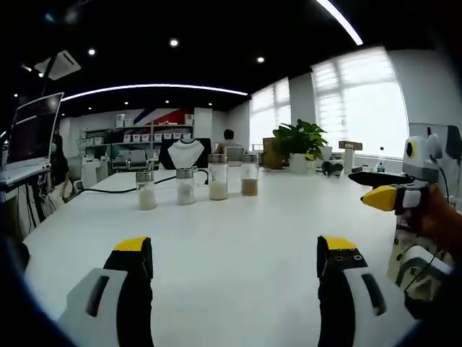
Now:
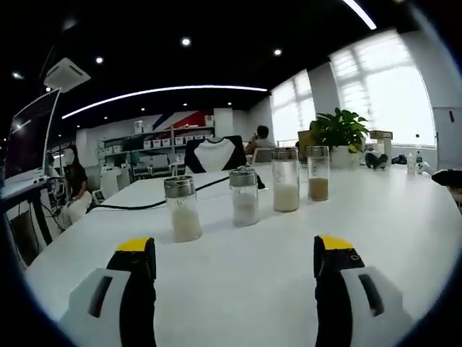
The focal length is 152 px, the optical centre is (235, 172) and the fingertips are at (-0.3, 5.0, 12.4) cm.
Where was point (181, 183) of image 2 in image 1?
[146, 173]
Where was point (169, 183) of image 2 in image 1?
[139, 174]
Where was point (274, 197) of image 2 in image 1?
[210, 190]
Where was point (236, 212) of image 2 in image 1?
[180, 196]
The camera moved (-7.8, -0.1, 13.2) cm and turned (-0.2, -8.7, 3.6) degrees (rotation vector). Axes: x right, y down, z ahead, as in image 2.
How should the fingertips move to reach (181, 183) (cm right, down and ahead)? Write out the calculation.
Match in image 1: (146, 173)
Lens distortion: too large to triangulate
Depth by eye ≈ 18.7 cm
Right of the camera ≈ -7.0 cm
Down from the camera ≈ 1.4 cm
From the fingertips = (right, down, depth) - fingertips = (-7.0, 1.4, 18.7) - (-0.3, 5.0, 12.4) = (-6.7, -3.6, 6.3) cm
Between the fingers? no
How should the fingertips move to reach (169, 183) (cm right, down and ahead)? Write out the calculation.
Match in image 1: (139, 174)
Lens distortion: too large to triangulate
Depth by eye ≈ 18.5 cm
Right of the camera ≈ -8.7 cm
Down from the camera ≈ 1.5 cm
From the fingertips = (right, down, depth) - fingertips = (-8.7, 1.5, 18.5) - (-0.3, 5.0, 12.4) = (-8.4, -3.5, 6.1) cm
Between the fingers? no
